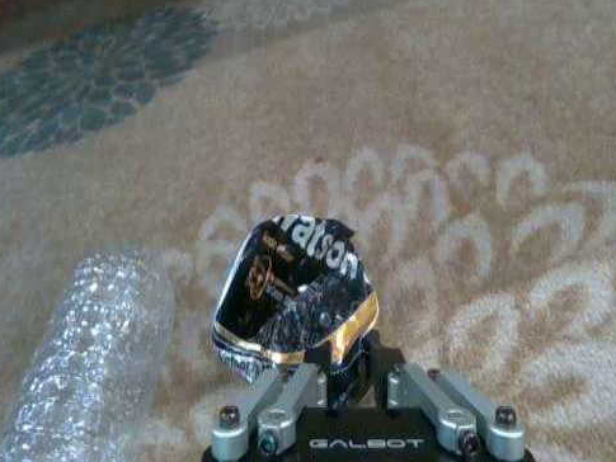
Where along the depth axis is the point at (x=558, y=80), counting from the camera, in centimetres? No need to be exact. Looks like 36 cm.
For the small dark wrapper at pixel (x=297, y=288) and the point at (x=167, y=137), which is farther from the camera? It would be the point at (x=167, y=137).
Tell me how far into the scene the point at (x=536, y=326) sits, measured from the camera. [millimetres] It's 224 mm away.
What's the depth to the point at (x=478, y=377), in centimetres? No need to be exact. The point at (x=478, y=377) sits about 21 cm away.
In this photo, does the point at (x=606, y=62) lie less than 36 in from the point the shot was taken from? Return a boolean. true
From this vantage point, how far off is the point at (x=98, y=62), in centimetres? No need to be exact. About 64 cm from the camera.
